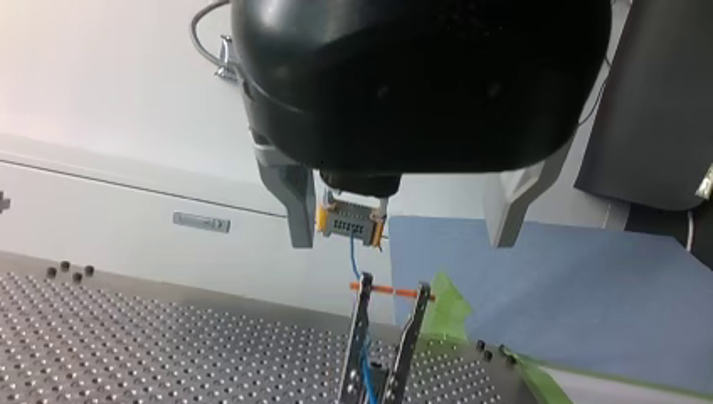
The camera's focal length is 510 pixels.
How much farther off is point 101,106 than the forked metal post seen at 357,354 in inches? 41.3 inches
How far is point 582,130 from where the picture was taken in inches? 50.6 inches
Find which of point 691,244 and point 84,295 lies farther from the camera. point 691,244
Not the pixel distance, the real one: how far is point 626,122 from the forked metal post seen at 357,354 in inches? 45.2 inches
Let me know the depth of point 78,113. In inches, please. 50.8 inches
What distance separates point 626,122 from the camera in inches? 46.2 inches
